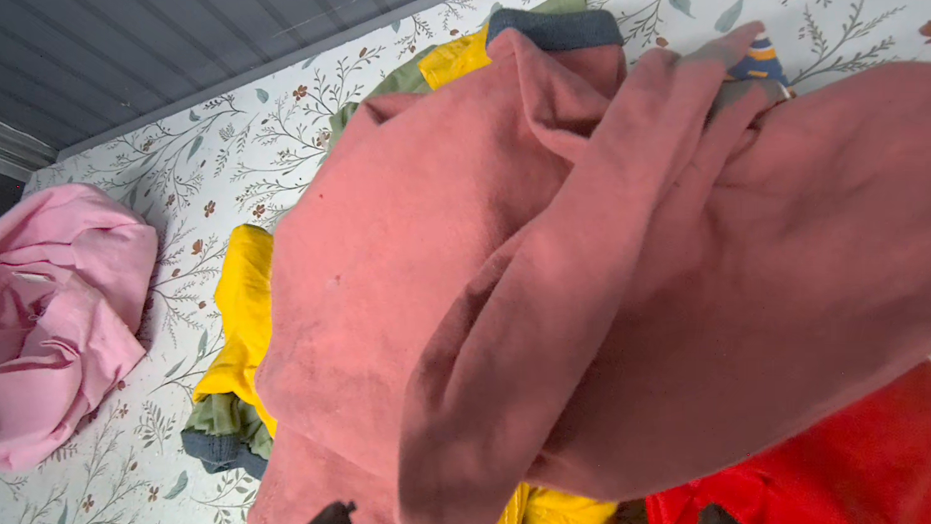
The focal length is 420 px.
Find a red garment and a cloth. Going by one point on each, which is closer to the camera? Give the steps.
Red garment: at (823, 506), depth ≈ 14.2 cm
Cloth: at (44, 310), depth ≈ 40.5 cm
Depths: 14.2 < 40.5
Closer to the camera: red garment
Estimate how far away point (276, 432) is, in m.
0.21
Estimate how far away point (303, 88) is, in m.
0.44
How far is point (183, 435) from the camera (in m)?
0.29
